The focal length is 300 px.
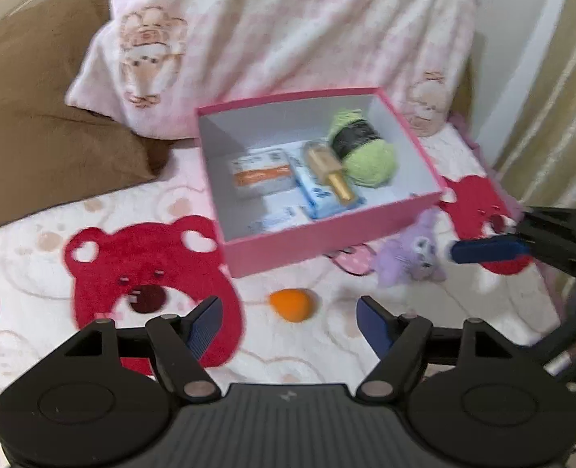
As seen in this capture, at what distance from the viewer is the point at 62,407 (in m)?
0.042

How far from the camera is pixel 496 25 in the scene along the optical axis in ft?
1.786

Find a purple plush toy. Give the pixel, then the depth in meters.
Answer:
[409,256], 0.370 meters

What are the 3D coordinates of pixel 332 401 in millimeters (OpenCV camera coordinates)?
(9, 34, 55)

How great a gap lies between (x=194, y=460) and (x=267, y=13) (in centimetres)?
44.5

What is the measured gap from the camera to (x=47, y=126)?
31.0cm

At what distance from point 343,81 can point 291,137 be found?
126mm

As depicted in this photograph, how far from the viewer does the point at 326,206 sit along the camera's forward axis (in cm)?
41.7

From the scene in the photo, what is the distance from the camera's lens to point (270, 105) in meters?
0.398

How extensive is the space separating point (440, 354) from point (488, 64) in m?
0.980

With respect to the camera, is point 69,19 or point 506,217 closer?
point 69,19

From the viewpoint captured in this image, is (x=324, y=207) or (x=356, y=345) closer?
(x=356, y=345)

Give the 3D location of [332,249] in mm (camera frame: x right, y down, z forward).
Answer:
(59, 20, 397)

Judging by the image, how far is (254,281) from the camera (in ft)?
1.239

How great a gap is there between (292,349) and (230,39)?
0.402 metres

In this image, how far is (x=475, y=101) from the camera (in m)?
0.798

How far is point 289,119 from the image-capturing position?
17.11 inches

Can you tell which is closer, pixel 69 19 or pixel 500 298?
pixel 69 19
